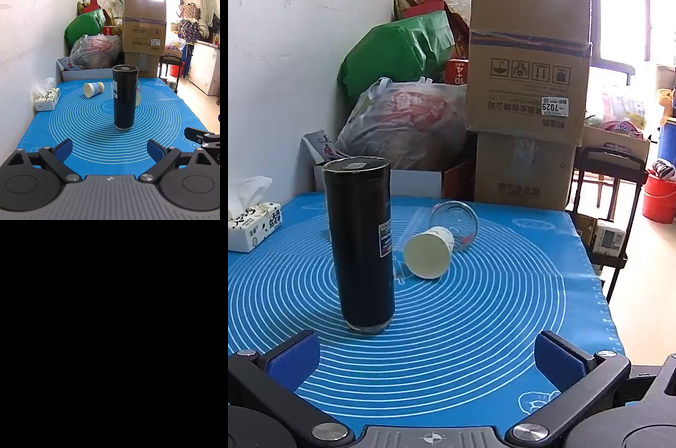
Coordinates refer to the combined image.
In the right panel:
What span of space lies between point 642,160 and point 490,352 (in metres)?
0.683

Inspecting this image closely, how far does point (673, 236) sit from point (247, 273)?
7.392 ft

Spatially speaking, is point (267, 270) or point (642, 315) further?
point (642, 315)

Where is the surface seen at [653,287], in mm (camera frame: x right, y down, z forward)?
(918, 267, 1327)

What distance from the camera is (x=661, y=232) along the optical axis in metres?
1.916

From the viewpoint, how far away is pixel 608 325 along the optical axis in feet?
1.293

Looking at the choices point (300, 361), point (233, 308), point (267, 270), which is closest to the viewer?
point (300, 361)

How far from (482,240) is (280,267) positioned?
13.76 inches

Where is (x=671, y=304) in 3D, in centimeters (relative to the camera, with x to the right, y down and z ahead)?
(95.2, 31.9, 121.1)

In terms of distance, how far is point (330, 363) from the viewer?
318 mm

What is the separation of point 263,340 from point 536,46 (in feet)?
2.261

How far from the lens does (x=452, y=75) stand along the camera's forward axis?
1116 mm

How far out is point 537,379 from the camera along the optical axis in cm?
31.4

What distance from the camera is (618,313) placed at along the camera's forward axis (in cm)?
116.3

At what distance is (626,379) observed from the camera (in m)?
0.079

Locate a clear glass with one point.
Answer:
(457,220)

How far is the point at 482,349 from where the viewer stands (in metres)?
0.354

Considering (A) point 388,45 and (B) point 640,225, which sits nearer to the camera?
(A) point 388,45
